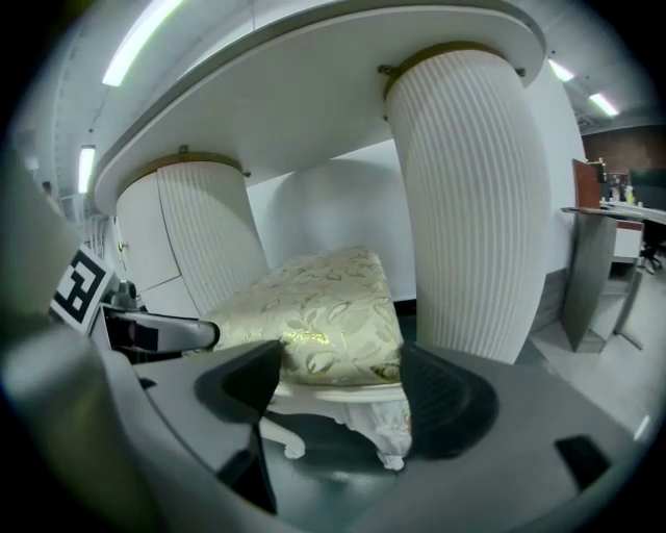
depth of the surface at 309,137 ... 351 mm
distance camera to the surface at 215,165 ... 273 mm
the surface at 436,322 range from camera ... 278 mm
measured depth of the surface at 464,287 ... 209 mm
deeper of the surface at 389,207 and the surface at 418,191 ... the surface at 389,207
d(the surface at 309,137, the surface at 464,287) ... 492 mm
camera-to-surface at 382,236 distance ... 621 mm
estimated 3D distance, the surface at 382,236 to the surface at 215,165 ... 592 mm
